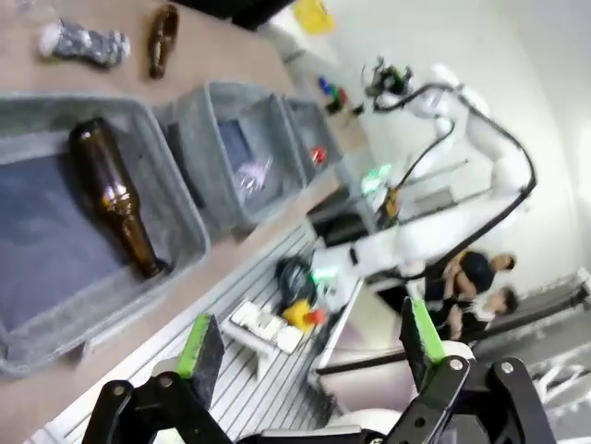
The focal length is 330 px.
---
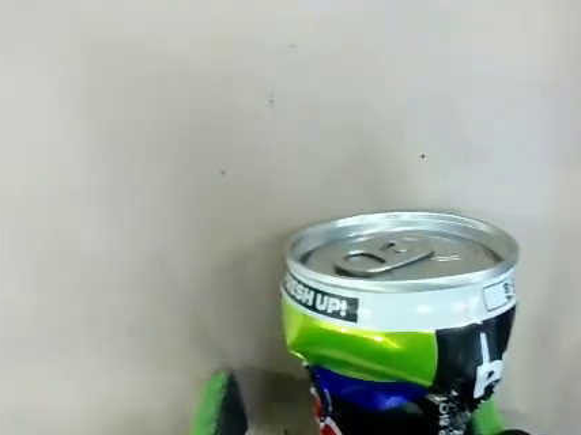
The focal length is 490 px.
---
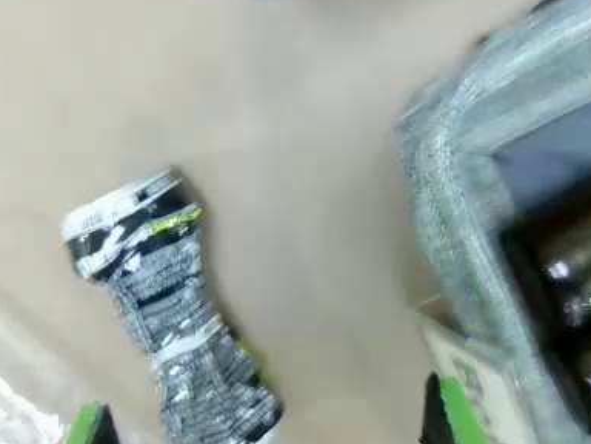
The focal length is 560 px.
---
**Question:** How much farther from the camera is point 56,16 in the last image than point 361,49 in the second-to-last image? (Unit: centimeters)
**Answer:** 11.5

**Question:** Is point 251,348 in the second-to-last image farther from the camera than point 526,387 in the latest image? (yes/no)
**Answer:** no

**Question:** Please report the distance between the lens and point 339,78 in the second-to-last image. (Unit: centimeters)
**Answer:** 12.6

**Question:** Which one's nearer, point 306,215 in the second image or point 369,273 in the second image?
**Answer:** point 369,273 in the second image

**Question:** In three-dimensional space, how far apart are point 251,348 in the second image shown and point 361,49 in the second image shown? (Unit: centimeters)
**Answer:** 9.1

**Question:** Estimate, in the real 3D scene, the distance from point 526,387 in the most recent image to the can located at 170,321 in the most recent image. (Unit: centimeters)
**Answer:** 14.3

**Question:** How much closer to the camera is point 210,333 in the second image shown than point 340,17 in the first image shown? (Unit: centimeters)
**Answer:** 295.4

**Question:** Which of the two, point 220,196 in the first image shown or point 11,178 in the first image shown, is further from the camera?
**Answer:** point 220,196 in the first image shown

